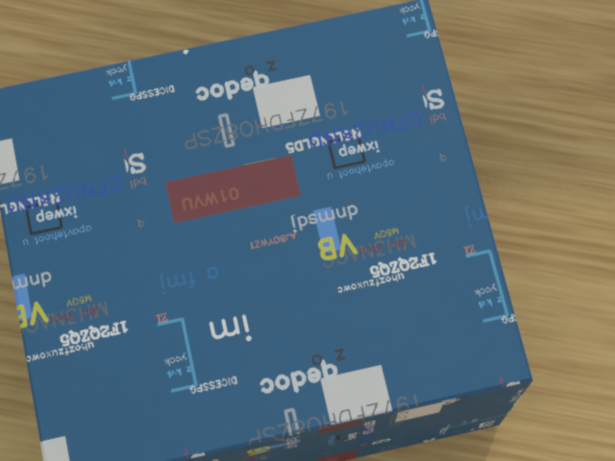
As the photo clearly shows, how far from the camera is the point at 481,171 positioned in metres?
0.483

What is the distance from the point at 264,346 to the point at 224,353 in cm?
1.1

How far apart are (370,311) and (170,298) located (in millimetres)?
54

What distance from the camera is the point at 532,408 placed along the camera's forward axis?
46.0cm

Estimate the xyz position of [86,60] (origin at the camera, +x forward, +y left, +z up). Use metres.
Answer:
(0.495, 0.075, 0.058)

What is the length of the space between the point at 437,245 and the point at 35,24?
182 millimetres

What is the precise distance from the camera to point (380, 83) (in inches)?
16.08

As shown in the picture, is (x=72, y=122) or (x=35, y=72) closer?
(x=72, y=122)

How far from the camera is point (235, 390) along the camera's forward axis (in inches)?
15.11

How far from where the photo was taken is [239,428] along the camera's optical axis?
381 mm

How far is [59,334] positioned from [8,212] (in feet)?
0.124

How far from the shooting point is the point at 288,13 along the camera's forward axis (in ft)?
1.638

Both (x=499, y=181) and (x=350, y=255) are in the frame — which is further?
(x=499, y=181)

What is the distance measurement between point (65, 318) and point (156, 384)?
31mm

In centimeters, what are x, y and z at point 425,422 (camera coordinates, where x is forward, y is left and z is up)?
(41.3, -3.4, -5.5)

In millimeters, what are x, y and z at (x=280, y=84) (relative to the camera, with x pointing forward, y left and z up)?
(408, 8, 41)

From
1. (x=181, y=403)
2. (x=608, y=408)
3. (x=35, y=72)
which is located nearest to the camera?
(x=181, y=403)

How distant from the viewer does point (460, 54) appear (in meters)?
0.495

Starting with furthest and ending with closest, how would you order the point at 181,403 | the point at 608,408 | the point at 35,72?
the point at 35,72
the point at 608,408
the point at 181,403

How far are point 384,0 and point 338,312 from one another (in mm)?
151

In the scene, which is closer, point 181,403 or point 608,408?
point 181,403

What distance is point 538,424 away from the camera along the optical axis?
45.8 cm

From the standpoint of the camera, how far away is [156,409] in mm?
382
